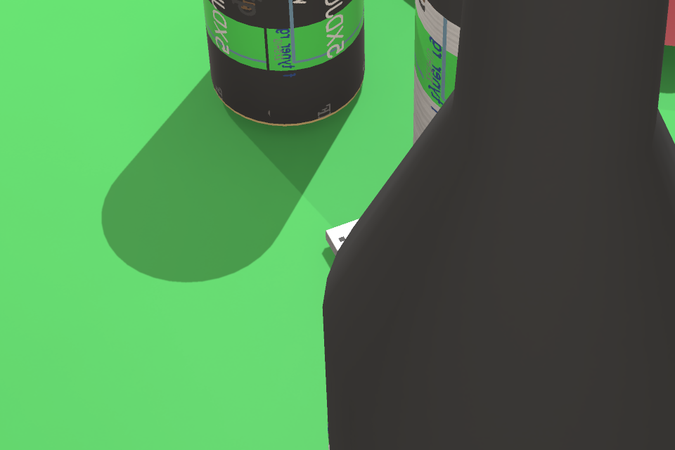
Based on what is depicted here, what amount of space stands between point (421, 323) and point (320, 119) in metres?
0.32

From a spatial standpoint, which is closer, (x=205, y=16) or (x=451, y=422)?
(x=451, y=422)

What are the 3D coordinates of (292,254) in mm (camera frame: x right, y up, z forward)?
(-14, -9, 573)

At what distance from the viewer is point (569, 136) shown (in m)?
0.27

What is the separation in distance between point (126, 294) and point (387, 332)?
274 millimetres

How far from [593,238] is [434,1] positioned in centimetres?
20.8

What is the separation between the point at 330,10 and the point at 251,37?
2.7cm

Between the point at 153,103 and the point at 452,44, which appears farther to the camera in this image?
the point at 153,103

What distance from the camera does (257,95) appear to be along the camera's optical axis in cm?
59.5

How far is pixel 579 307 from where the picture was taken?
0.927 feet

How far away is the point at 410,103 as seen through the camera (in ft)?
2.02

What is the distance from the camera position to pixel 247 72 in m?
0.59

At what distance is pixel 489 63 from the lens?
262 mm

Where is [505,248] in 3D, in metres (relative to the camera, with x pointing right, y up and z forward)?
(0.026, -0.004, 0.280)

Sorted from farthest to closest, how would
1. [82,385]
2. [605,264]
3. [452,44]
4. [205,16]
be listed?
[205,16] > [82,385] > [452,44] > [605,264]

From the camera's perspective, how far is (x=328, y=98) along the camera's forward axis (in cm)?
60.0

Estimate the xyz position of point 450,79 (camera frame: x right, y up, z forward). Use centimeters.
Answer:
(3.1, 4.0, 49.0)

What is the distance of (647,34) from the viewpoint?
257mm

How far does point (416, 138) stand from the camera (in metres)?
0.53

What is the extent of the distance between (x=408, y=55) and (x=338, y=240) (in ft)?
0.31

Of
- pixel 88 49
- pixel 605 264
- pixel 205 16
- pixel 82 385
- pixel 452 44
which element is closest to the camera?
pixel 605 264
